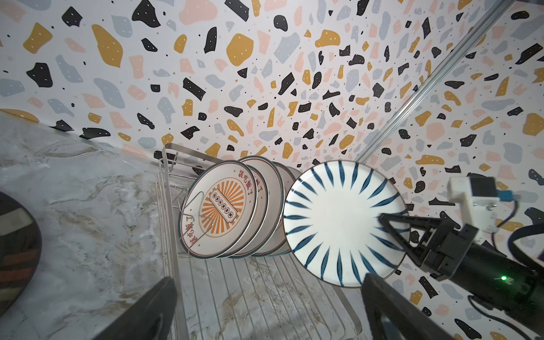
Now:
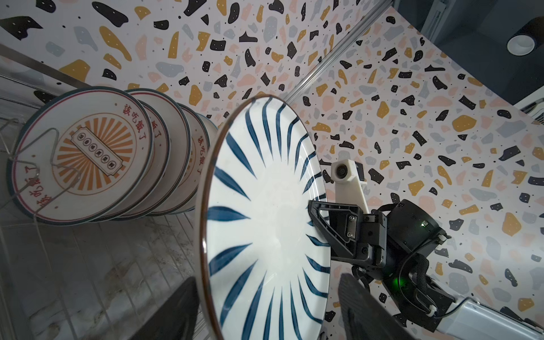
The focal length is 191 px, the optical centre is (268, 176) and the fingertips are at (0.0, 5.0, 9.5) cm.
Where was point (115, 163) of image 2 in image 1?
[232, 213]
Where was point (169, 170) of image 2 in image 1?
[268, 217]
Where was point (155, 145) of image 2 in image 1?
[258, 197]
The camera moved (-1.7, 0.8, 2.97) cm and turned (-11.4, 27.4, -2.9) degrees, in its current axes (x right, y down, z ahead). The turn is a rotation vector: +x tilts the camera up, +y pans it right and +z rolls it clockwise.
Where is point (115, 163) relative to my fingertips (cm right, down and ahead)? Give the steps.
Match in image 1: (232, 213)
Lens distortion: small, but non-square pixels can throw off triangulation
Estimated depth ≈ 25.0 cm
Right of the camera ≈ -20.2 cm
Down from the camera ≈ -1.7 cm
Offset = (right, down, depth) - fingertips = (-20.2, -1.7, 25.0) - (0.0, 5.0, 9.5) = (-20.2, -6.7, 15.5) cm
Between the fingers? no
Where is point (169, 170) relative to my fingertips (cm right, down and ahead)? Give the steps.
Match in image 1: (268, 217)
Lens distortion: small
Without the rotation = (268, 217) rotated by (11.4, -27.4, 2.9) degrees = (169, 178)
Disparity in y = 178 - 170 = 8 px, too small to triangulate
Estimated depth ≈ 27.4 cm
Right of the camera = (x - centre x) × depth / focal length = (169 - 268) × 27.4 / 191 = -14.2 cm
Down from the camera = (y - centre y) × depth / focal length = (170 - 176) × 27.4 / 191 = -0.9 cm
Offset = (right, down, depth) - fingertips = (-14.2, -0.9, 27.4) - (0.0, 5.0, 9.5) = (-14.2, -5.9, 17.9) cm
Between the fingers? no
